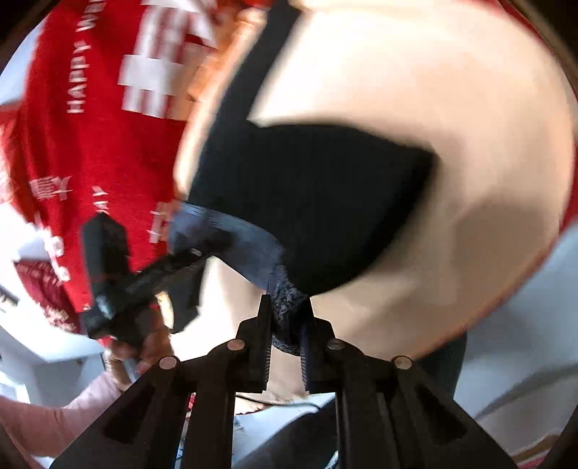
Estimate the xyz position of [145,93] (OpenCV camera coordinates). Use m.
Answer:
(-0.258, -0.281, 0.284)

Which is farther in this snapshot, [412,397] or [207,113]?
[207,113]

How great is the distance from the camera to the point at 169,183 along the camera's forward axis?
468 millimetres

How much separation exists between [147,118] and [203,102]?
0.399ft

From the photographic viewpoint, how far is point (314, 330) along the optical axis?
86 mm

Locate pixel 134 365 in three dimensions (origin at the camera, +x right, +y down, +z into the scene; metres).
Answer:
(-0.136, 0.111, 0.147)

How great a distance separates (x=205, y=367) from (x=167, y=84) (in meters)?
0.441

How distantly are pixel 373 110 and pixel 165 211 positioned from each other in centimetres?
52.3

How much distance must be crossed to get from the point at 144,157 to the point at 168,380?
49.7cm

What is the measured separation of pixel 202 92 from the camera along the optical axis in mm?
331

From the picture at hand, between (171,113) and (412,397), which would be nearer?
(412,397)

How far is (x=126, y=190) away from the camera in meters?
0.432

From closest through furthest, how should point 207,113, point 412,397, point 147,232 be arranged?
point 412,397 < point 207,113 < point 147,232

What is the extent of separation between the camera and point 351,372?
5.9 centimetres

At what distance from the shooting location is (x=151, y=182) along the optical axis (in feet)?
1.463

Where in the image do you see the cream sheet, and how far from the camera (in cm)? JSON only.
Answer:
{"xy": [452, 119], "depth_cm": 12.1}

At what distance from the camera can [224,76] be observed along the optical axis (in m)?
0.299

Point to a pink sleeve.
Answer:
[67, 410]

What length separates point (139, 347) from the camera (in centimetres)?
15.4

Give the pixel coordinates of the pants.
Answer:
(311, 195)
